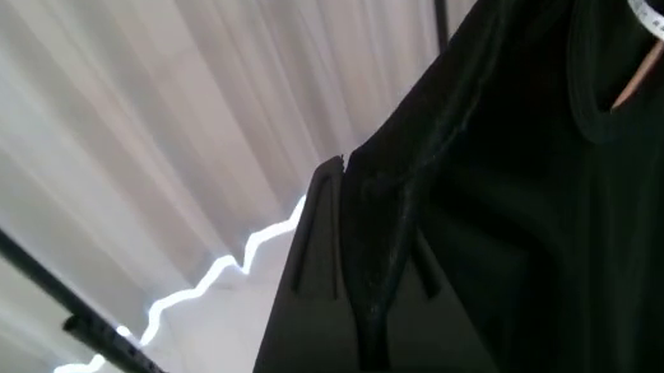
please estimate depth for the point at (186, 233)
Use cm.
135.4
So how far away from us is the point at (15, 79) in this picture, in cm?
88.1
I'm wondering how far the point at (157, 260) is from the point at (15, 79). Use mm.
675
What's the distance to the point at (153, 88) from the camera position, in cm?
106.6
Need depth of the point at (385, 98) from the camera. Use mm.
1579
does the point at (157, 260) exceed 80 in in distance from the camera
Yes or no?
No.
